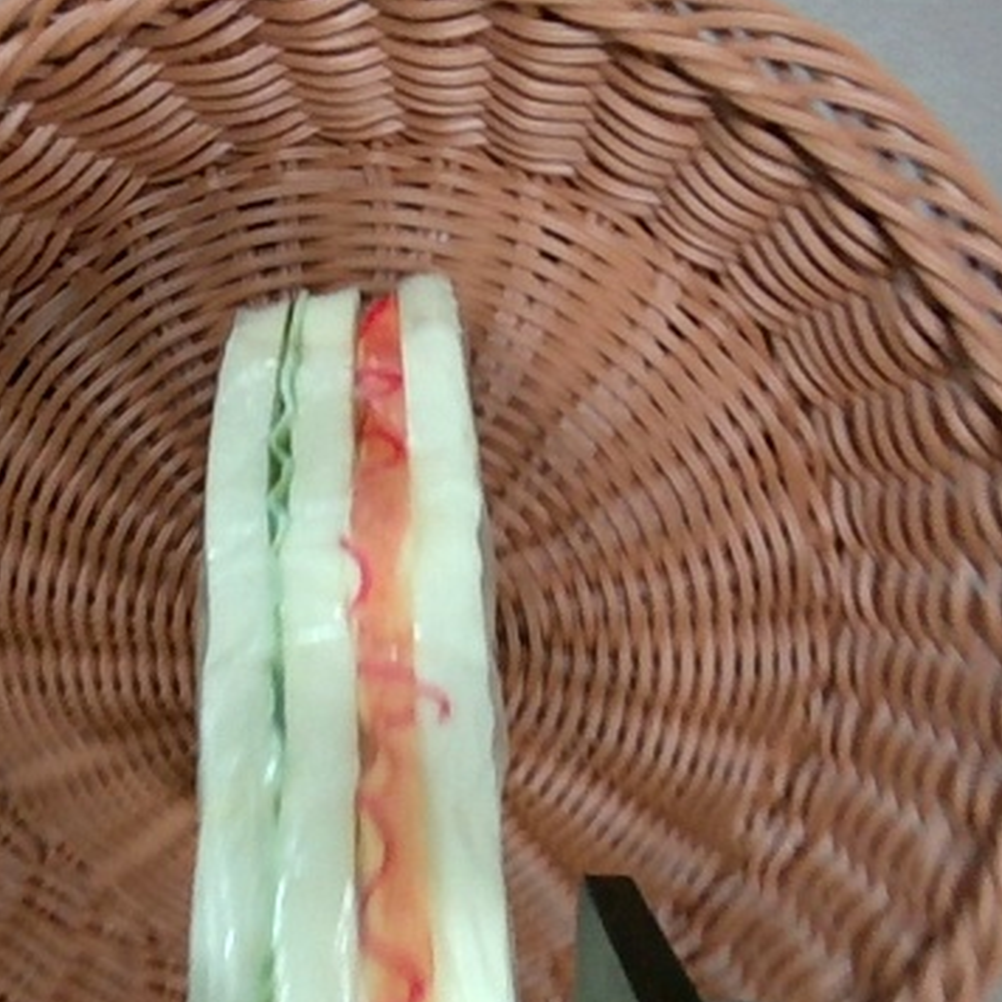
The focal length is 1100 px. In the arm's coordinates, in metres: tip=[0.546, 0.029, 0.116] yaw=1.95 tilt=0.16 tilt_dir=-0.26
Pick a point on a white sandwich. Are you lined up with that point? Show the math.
White sandwich: at (353, 727)
Going straight down, the gripper lands at: (269, 871)
Error right in the picture ≈ 0.012 m
Error up in the picture ≈ 0.018 m
Picture right, in the arm's axes = (cos(yaw), sin(yaw)) = (cos(1.95), sin(1.95)) = (-0.370, 0.929)
Picture up, in the arm's axes = (-sin(yaw), cos(yaw)) = (-0.929, -0.370)
Move = error right * picture right + error up * picture up = 0.012 * (-0.370, 0.929) + 0.018 * (-0.929, -0.370) = (-0.021, 0.004) m
Target = tip + move = (0.546, 0.029) + (-0.021, 0.004) = (0.525, 0.033) m
Length of the move = sqrt((-0.021)^2 + 0.004^2) = 0.021 m
Lined up (within 0.02 m)? 0.021 >= 0.02, so no
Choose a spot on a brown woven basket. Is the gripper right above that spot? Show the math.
Brown woven basket: at (789, 412)
Going straight down, the gripper lands at: (269, 871)
Error right in the picture ≈ 0.100 m
Error up in the picture ≈ 0.055 m
Picture right, in the arm's axes = (cos(yaw), sin(yaw)) = (cos(1.95), sin(1.95)) = (-0.370, 0.929)
Picture up, in the arm's axes = (-sin(yaw), cos(yaw)) = (-0.929, -0.370)
Move = error right * picture right + error up * picture up = 0.100 * (-0.370, 0.929) + 0.055 * (-0.929, -0.370) = (-0.088, 0.073) m
Target = tip + move = (0.546, 0.029) + (-0.088, 0.073) = (0.458, 0.102) m
Length of the move = sqrt((-0.088)^2 + 0.073^2) = 0.114 m
Lined up (within 0.02 m)? 0.114 >= 0.02, so no
